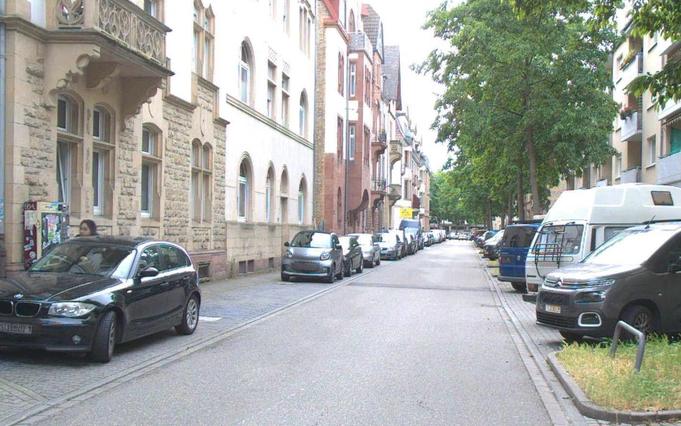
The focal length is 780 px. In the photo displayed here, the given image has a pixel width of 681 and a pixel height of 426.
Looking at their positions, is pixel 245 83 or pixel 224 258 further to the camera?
pixel 245 83

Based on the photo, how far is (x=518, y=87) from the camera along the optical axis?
33.2 metres

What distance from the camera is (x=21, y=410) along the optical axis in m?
7.29

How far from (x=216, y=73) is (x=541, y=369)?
15923 millimetres

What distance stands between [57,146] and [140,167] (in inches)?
131

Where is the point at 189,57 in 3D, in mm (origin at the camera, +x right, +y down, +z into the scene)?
(-3927, -3865, 20830)

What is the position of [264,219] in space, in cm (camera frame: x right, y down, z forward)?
(-273, 22, 2850)

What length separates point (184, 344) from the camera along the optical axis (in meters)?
11.3

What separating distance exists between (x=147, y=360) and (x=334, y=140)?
3375 centimetres

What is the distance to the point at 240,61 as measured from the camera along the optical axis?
1031 inches

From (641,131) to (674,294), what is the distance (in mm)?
30649

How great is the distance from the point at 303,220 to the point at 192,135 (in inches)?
608

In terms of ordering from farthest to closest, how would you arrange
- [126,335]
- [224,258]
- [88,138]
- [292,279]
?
[292,279] → [224,258] → [88,138] → [126,335]

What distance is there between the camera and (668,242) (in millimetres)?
11108

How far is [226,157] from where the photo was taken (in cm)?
2404

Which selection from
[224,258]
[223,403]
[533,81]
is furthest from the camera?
[533,81]

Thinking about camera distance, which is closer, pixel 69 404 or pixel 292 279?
pixel 69 404

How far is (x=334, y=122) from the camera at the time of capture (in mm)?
43388

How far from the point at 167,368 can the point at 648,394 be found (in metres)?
5.52

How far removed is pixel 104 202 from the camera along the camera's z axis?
52.6 ft

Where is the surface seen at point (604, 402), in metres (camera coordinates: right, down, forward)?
(2.37, 1.62, 6.84)

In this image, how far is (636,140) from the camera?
42.0m

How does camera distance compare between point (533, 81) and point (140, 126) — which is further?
point (533, 81)
